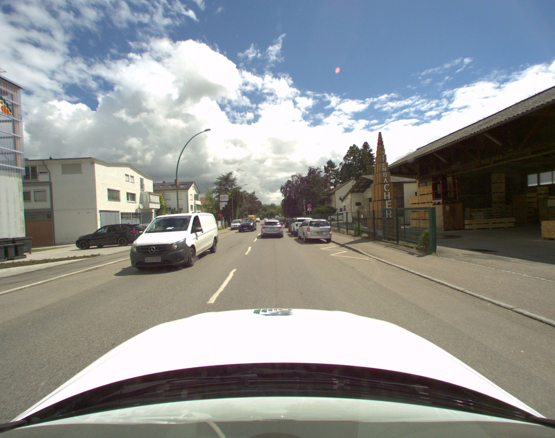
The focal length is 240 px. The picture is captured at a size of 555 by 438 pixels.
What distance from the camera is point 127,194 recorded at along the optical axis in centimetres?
3363

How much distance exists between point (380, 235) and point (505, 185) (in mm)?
17675

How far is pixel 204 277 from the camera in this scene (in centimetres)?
635

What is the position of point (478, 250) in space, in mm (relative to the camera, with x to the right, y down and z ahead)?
(7685, 1178, 9354)

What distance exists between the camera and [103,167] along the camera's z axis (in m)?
28.4

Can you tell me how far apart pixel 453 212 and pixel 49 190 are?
40577 mm

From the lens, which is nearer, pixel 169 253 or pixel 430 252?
pixel 169 253

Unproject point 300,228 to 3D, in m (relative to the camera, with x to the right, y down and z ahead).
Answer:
(1.60, 0.64, 16.59)

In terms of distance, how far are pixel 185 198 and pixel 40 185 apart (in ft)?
110

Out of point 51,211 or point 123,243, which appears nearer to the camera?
point 123,243

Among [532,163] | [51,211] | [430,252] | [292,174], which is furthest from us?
[292,174]

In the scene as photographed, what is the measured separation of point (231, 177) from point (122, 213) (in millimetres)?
30734

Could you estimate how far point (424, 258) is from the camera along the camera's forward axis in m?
8.30

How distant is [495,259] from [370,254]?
12.1ft

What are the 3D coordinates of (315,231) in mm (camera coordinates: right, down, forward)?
(2258, 720, 14504)

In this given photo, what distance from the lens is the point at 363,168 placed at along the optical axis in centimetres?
7006

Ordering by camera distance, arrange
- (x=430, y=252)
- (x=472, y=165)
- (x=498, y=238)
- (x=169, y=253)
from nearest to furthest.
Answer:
(x=169, y=253) < (x=430, y=252) < (x=498, y=238) < (x=472, y=165)

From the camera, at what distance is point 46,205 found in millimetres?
26873

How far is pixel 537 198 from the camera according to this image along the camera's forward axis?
2080cm

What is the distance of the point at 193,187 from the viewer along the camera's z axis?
211 ft

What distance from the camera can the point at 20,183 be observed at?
17.4m

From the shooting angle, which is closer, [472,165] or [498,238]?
[498,238]

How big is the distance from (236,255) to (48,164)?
30.7 meters
